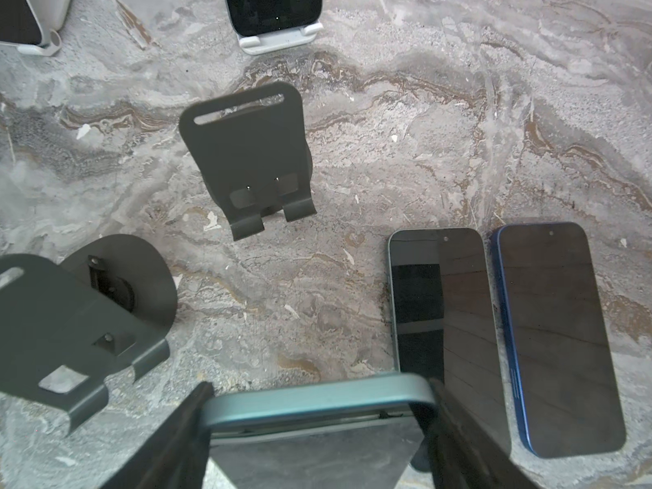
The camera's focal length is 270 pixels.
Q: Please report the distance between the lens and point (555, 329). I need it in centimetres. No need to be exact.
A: 20 centimetres.
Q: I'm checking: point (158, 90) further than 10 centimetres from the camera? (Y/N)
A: Y.
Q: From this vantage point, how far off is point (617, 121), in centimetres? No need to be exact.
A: 25 centimetres.
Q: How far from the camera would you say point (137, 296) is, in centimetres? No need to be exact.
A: 18 centimetres.
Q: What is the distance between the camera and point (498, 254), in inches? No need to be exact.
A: 8 inches.
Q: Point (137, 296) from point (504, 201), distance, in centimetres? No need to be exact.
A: 28 centimetres.
